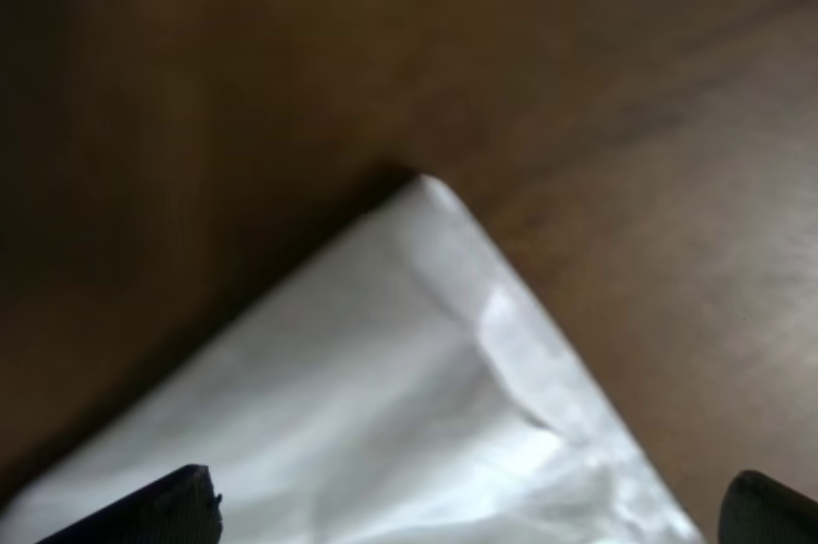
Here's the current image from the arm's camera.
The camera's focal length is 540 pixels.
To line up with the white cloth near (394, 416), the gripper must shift left.
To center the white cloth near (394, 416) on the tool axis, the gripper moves 2.4 centimetres left and 3.3 centimetres down.
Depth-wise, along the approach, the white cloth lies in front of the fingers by 6.7 centimetres.
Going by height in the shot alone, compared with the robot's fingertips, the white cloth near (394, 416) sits higher.
